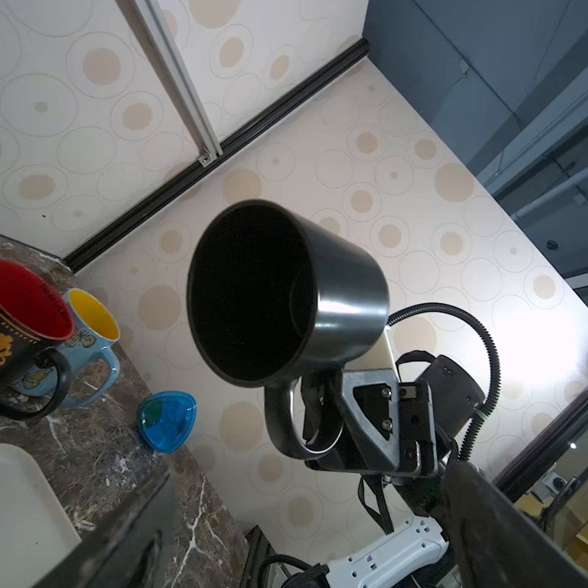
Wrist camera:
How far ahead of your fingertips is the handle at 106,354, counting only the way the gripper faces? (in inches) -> ~11.7 inches
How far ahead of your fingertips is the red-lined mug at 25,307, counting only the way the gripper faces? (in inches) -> ~11.0 inches
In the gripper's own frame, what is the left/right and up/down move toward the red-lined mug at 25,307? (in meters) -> 0.328 meters to the left, then 0.096 meters down
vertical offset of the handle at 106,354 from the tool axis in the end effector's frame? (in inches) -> 6.8 inches down
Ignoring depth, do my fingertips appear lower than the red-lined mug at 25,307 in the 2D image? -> yes
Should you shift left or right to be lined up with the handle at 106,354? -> left
